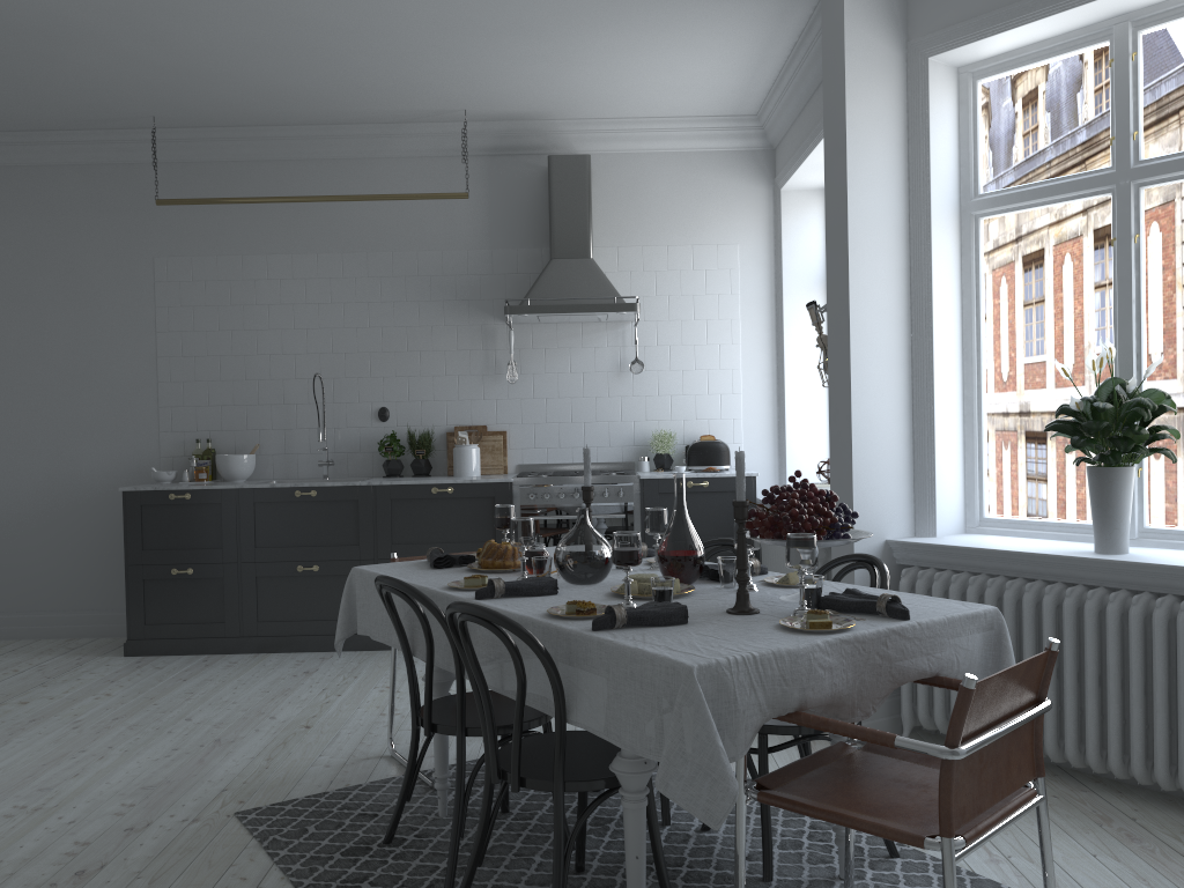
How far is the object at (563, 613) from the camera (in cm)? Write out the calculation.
Endpoints: (546, 611), (604, 612)
Actual size: about 15.6 cm
Size in the image = sqrt((604 - 546)^2 + (612 - 611)^2) = 58 px
Focal length: about 1030 px
Depth = focal length * actual size / size in the image = 1030 * 15.6 / 58 = 277.0 cm
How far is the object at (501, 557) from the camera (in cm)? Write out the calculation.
Endpoints: (476, 555), (521, 555)
Actual size: about 16.0 cm
Size in the image = 521 - 476 = 45 px
Depth = focal length * actual size / size in the image = 1030 * 16.0 / 45 = 366.2 cm
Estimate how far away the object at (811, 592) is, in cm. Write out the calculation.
Endpoints: (812, 574), (811, 609)
Actual size: about 9.4 cm
Size in the image = sqrt((812 - 811)^2 + (609 - 574)^2) = 35 px
Depth = focal length * actual size / size in the image = 1030 * 9.4 / 35 = 276.6 cm
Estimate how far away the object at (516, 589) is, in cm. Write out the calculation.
Endpoints: (475, 591), (558, 587)
Actual size: about 25.1 cm
Size in the image = sqrt((558 - 475)^2 + (591 - 587)^2) = 83 px
Depth = focal length * actual size / size in the image = 1030 * 25.1 / 83 = 311.5 cm
